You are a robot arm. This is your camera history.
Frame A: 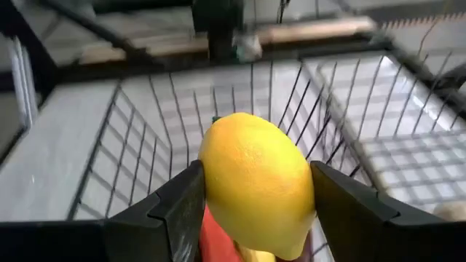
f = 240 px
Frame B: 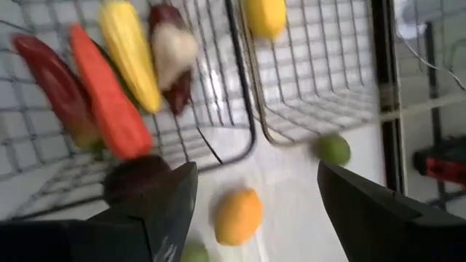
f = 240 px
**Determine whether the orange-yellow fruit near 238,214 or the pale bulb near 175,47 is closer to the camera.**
the pale bulb

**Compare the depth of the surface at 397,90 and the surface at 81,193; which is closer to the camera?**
the surface at 81,193

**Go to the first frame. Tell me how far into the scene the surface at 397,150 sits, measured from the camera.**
34.7 cm

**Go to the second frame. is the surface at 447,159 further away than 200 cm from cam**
no

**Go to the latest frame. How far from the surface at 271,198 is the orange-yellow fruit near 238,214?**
7.1 cm

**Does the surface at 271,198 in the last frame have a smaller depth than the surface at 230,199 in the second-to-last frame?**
no

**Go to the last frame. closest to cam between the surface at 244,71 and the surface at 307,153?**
the surface at 244,71

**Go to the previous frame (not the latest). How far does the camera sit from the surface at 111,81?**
52.9 cm

